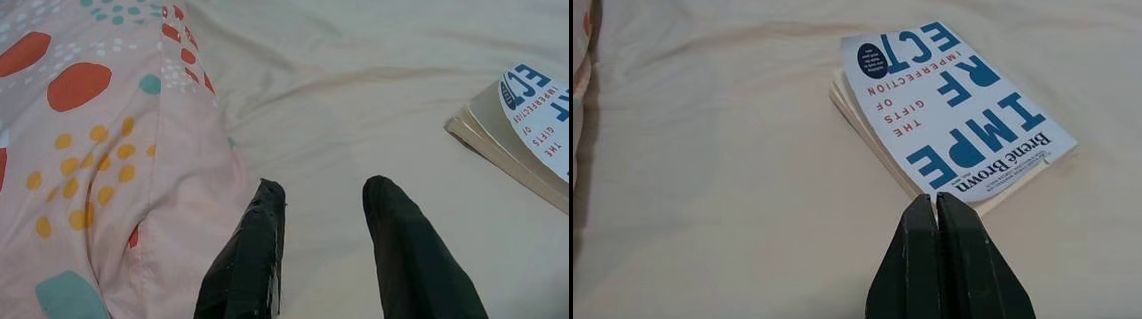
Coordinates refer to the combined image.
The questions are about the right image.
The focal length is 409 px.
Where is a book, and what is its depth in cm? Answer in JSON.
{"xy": [951, 111], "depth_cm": 36.6}
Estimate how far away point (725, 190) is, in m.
0.383
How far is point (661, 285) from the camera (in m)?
0.349
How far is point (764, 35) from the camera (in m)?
0.479
